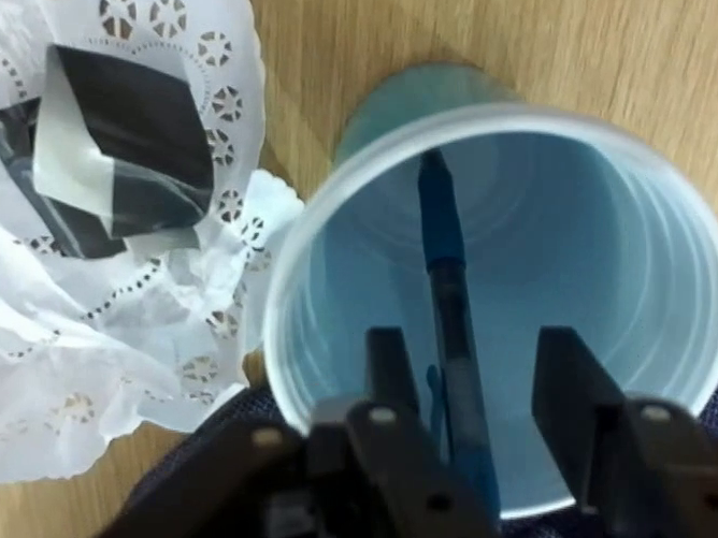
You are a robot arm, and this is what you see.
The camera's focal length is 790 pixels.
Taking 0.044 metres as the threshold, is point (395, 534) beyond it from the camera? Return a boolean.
True

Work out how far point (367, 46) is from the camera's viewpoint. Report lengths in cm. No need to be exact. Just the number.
26

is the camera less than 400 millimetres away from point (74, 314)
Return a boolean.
True

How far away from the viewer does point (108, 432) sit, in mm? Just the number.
268

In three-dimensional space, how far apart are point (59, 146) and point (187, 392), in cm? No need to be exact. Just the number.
10

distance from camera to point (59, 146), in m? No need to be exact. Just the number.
0.22

